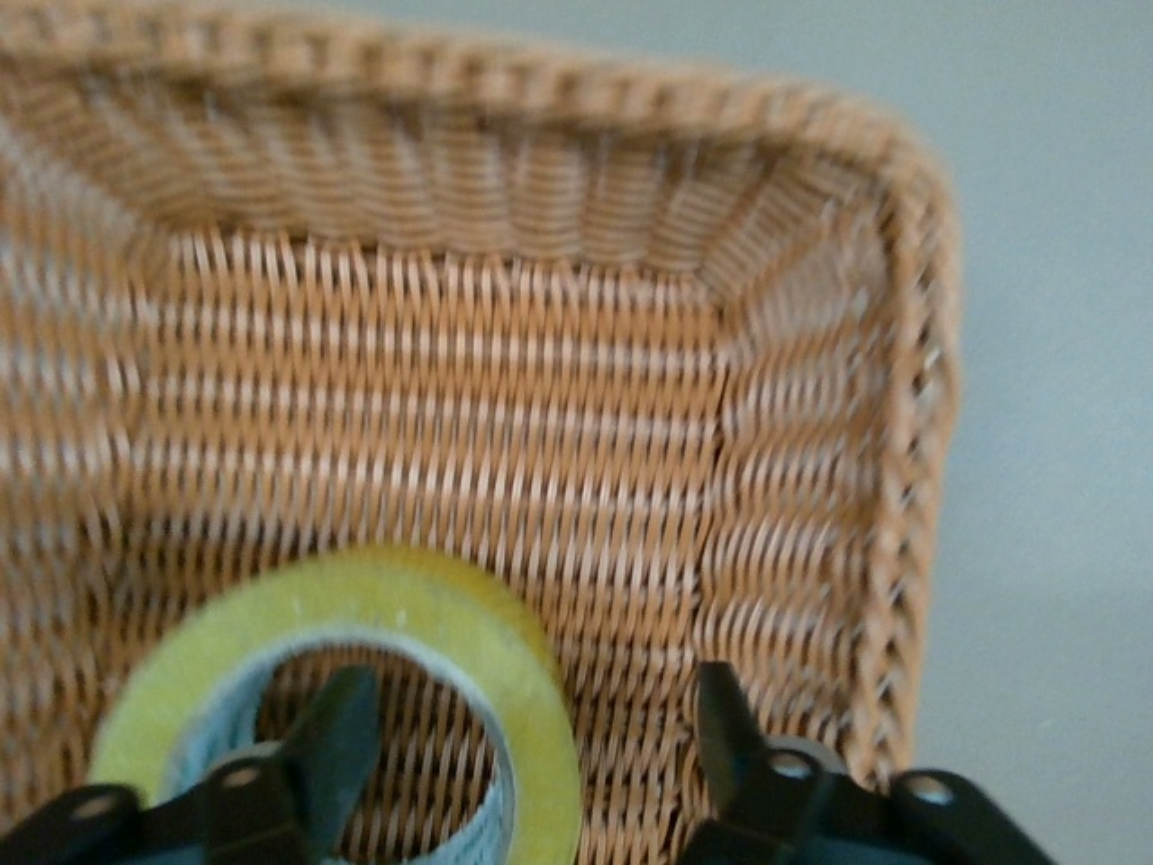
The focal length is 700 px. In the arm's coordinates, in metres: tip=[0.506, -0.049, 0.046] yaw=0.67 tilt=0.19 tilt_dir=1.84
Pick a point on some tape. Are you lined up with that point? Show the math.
Tape: at (526, 664)
Where the gripper would land: (535, 689)
Gap right in the image ≈ -0.002 m
Gap up in the image ≈ 0.007 m
Image right, in the arm's axes = (cos(yaw), sin(yaw)) = (cos(0.67), sin(0.67)) = (0.784, 0.621)
Image up, in the arm's axes = (-sin(yaw), cos(yaw)) = (-0.621, 0.784)
Move = gap right · image right + gap up · image up = -0.002 · (0.784, 0.621) + 0.007 · (-0.621, 0.784) = (-0.006, 0.004) m
Goal = tip + move = (0.506, -0.049) + (-0.006, 0.004) = (0.500, -0.045) m
Length of the move = √((-0.006)² + 0.004²) = 0.007 m
Lined up (within 0.02 m)? 0.007 < 0.02, so yes
